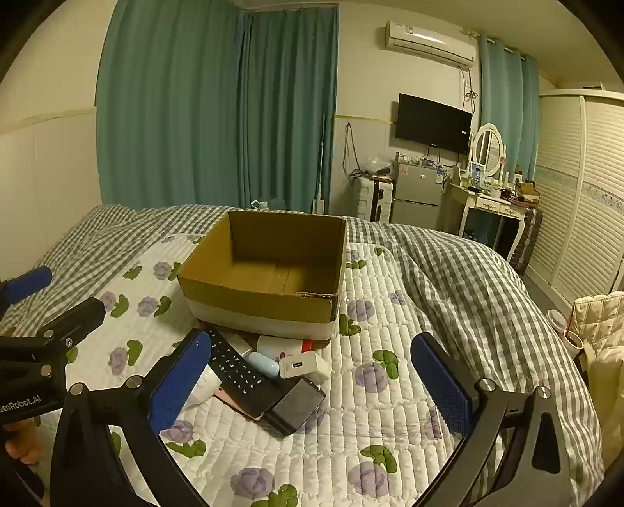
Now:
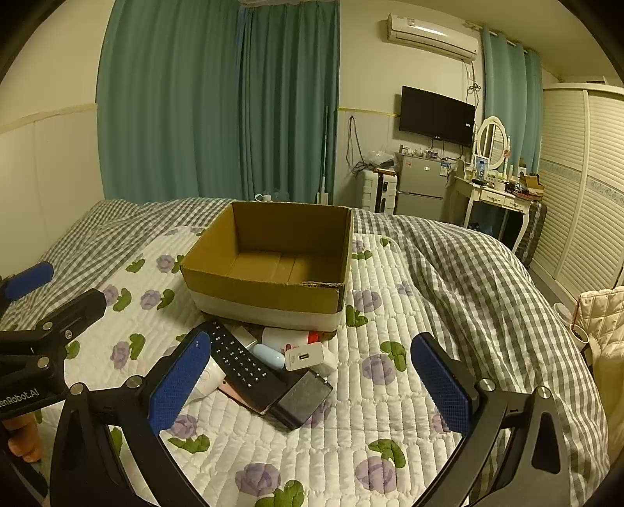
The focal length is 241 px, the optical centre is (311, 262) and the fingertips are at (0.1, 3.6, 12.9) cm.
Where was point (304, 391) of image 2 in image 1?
[298, 398]
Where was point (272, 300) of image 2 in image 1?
[267, 310]
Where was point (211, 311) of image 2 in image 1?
[207, 319]
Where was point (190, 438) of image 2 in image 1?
[187, 442]
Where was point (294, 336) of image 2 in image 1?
[288, 345]
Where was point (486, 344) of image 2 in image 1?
[477, 352]
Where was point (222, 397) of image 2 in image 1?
[218, 403]
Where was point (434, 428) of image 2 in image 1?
[425, 435]
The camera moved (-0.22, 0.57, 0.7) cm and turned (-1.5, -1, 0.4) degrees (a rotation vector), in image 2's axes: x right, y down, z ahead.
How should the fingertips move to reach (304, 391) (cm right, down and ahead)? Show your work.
In image 1: (298, 398)
Lens distortion: too large to triangulate
Estimated depth ≈ 23.7 cm
Right of the camera ≈ -0.8 cm
Down from the camera ≈ 14.1 cm
From the fingertips = (right, down, depth) − fingertips = (-0.8, 14.1, 23.7) − (0.1, 3.6, 12.9) = (-0.9, 10.5, 10.8) cm
Is that point where the fingertips would close? no
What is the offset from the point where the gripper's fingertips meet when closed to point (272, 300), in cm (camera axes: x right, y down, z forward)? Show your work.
In image 1: (267, 310)
Lens distortion: small
Without the rotation = (267, 310) rotated by (1.5, 1, -0.4) degrees = (272, 304)
Shift in y = 304 − 300 = 4 px, too small to triangulate
Estimated depth ≈ 28.6 cm
Right of the camera ≈ -4.7 cm
Down from the camera ≈ 4.7 cm
From the fingertips = (right, down, depth) − fingertips = (-4.7, 4.7, 28.6) − (0.1, 3.6, 12.9) = (-4.8, 1.1, 15.7) cm
Is that point where the fingertips would close? no
